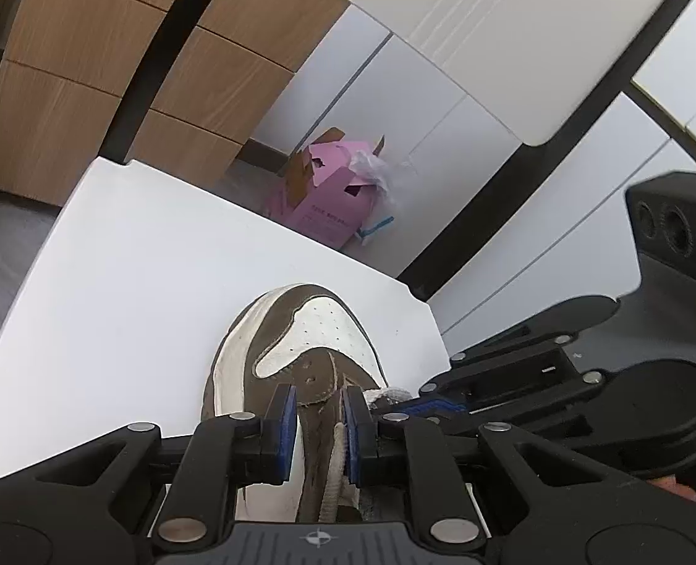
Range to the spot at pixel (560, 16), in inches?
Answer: 12.1 inches.
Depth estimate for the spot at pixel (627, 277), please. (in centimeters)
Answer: 51.9 centimeters.
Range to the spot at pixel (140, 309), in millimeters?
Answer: 245 millimeters.
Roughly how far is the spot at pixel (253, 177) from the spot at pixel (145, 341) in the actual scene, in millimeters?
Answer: 1029 millimeters.
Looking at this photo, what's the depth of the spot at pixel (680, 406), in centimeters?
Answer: 11.3 centimeters.
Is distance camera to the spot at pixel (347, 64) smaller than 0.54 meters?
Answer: No.
